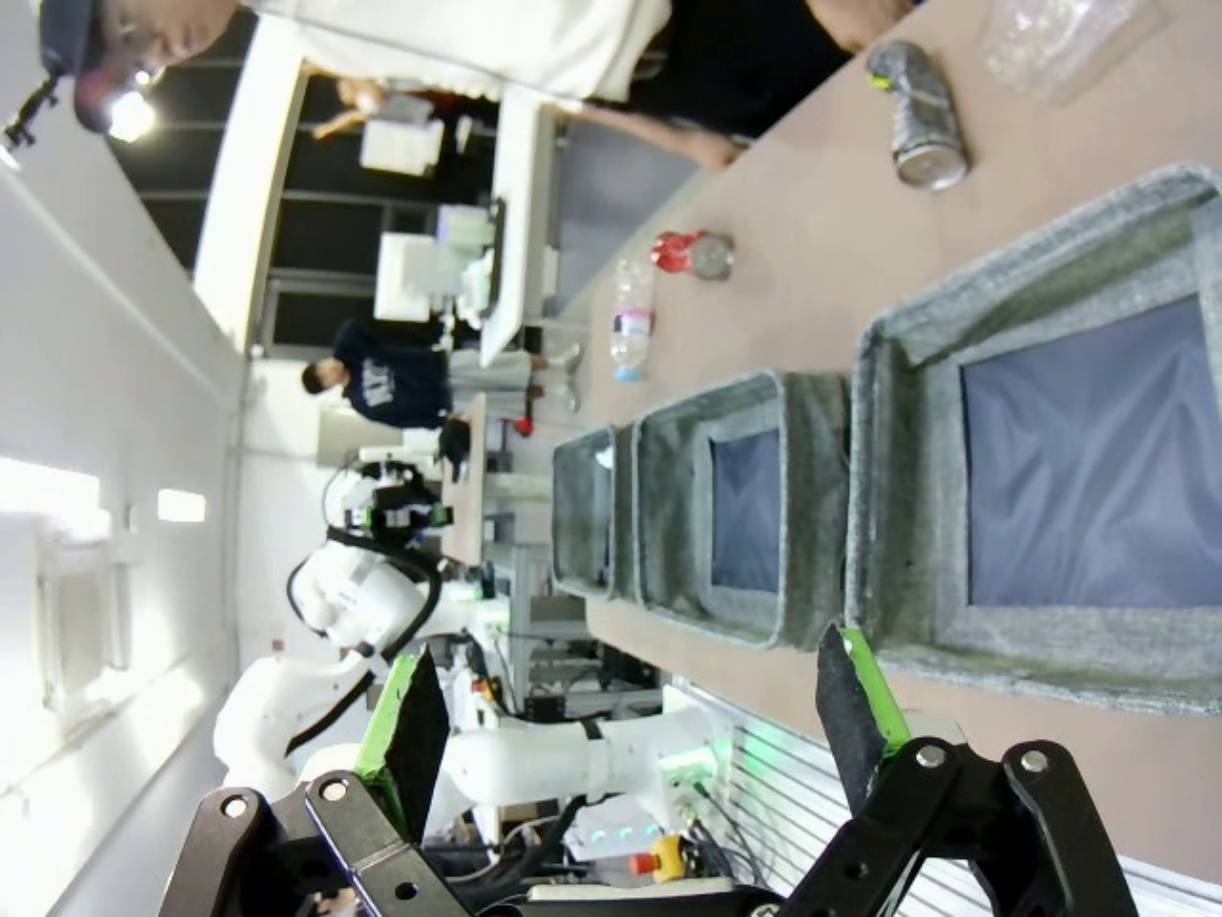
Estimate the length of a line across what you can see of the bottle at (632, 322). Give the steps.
Real size ≈ 16.9 cm
Edges: (632, 260), (632, 381)
Apparent size = 381 - 260 = 121 px
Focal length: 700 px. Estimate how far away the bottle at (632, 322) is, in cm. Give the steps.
Distance from the camera = focal length · real size / apparent size = 700 · 16.9 / 121 = 97.8 cm
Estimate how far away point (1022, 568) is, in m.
0.37
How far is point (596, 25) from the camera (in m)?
0.60
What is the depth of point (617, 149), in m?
3.82
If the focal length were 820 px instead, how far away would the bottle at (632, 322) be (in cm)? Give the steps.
Distance from the camera = focal length · real size / apparent size = 820 · 16.9 / 121 = 114.5 cm
